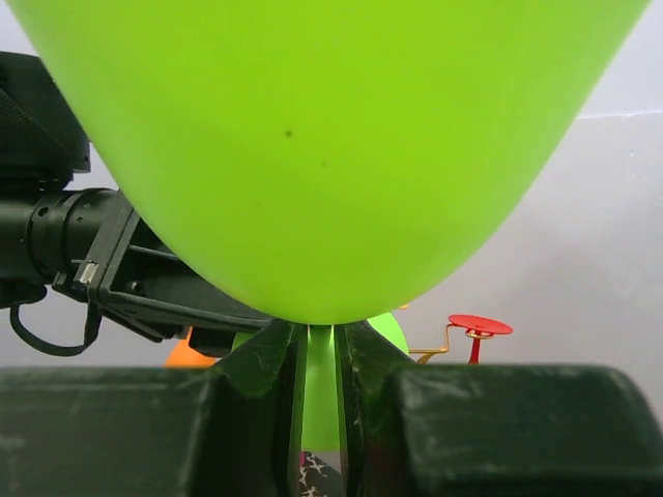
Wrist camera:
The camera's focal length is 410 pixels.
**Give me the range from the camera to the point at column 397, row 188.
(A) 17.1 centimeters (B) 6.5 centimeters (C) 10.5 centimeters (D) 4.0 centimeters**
B

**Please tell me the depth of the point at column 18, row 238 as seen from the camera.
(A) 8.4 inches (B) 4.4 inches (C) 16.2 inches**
A

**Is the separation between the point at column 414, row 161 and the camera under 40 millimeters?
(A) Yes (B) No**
B

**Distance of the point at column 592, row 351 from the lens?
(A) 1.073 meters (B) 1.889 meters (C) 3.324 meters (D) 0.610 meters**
D

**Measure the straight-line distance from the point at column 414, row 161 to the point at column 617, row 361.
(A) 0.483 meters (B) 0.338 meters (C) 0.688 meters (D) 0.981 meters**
C

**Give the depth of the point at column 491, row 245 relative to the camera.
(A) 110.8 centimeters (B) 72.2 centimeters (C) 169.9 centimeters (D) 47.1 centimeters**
B

